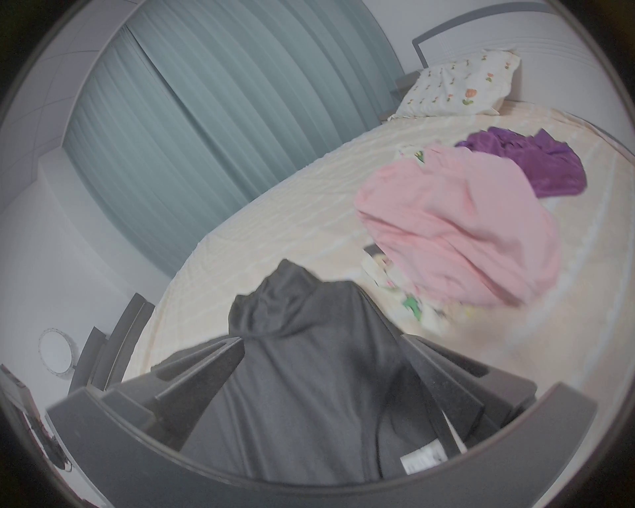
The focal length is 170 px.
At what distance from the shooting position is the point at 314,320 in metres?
0.191

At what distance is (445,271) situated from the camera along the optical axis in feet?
0.395

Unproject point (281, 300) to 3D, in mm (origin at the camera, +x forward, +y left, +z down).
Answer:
(237, 50, 66)

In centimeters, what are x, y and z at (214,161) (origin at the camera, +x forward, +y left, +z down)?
(116.3, 84.2, -75.9)

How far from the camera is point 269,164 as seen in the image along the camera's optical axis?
4.070ft

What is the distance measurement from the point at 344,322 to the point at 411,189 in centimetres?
15.6

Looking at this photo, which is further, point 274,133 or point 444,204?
point 274,133

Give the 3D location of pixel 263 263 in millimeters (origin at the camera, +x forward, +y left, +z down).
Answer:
(378, 121, 19)

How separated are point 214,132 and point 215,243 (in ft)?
3.102

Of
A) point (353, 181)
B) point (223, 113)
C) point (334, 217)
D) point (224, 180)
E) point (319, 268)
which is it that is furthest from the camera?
point (224, 180)

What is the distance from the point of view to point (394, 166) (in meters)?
0.204

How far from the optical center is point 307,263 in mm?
294

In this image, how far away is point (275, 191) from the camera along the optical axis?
897 millimetres

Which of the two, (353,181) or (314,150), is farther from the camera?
(314,150)

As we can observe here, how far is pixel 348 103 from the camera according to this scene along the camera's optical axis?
0.996m

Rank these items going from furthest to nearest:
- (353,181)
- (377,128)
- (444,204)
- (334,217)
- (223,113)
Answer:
(223,113) > (377,128) > (353,181) > (334,217) > (444,204)

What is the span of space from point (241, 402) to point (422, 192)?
0.312 meters

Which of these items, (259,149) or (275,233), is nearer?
(275,233)

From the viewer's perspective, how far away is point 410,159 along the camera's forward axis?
19.0 centimetres

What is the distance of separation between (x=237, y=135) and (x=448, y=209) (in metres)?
1.470

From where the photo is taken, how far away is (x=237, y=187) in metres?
1.321

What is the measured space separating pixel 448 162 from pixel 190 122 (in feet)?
5.479

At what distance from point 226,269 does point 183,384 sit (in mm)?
497
